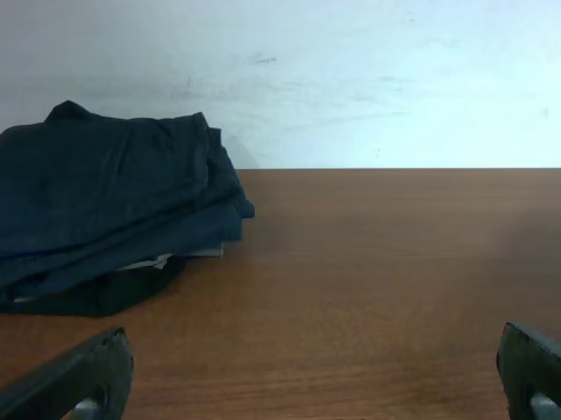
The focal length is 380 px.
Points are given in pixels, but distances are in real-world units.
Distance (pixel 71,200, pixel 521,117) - 25.3 inches.
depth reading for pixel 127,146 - 17.8 inches.
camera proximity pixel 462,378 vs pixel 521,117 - Pixel 462,378.
